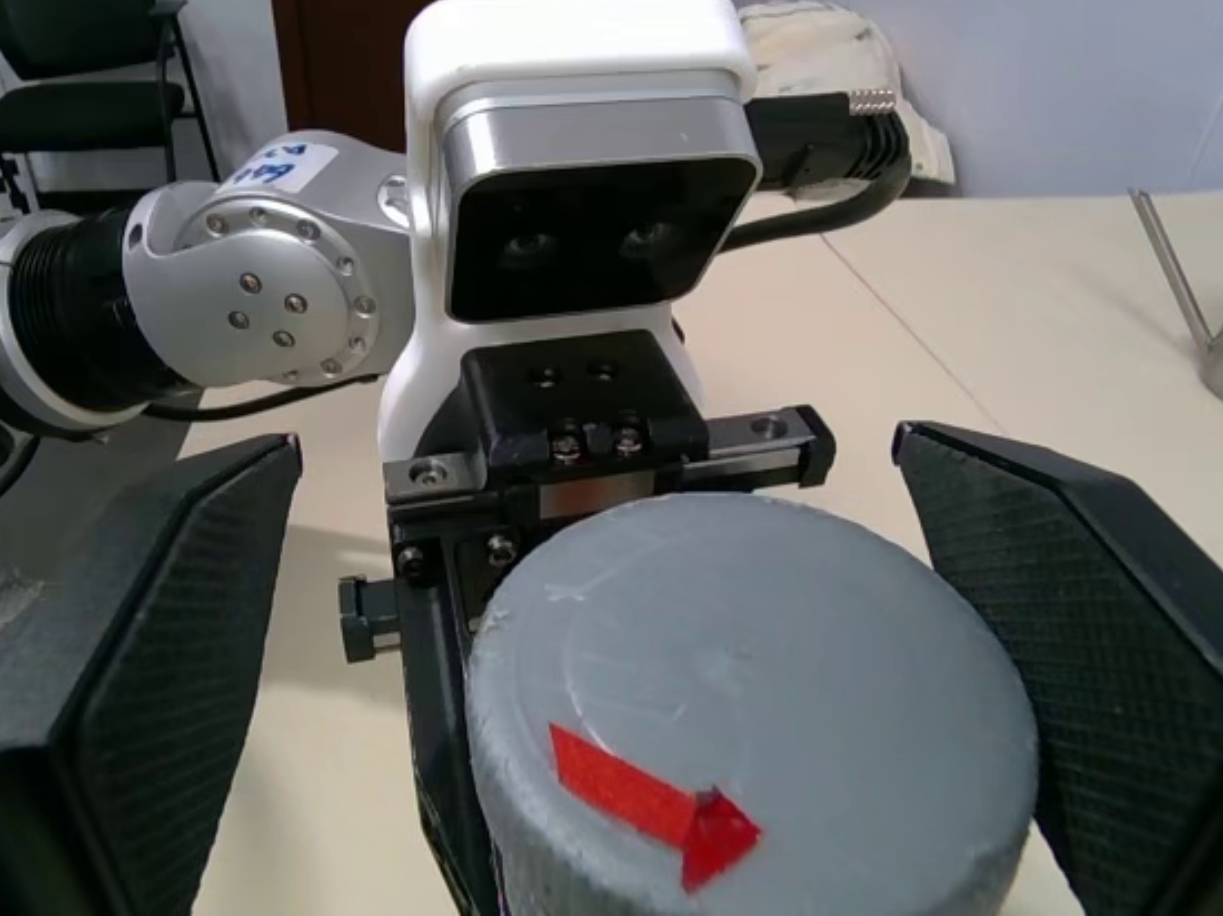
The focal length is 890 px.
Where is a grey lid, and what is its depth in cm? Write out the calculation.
Position in the image: (752, 648)
Opposite edges: (470, 704), (1028, 704)
Apparent size = 1028 - 470 = 558 px
True size ≈ 4.7 cm
Distance from the camera = focal length * true size / apparent size = 890 * 4.7 / 558 = 7.5 cm
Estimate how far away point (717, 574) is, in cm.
8.5
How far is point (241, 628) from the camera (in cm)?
7.9
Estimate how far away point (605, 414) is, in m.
0.14
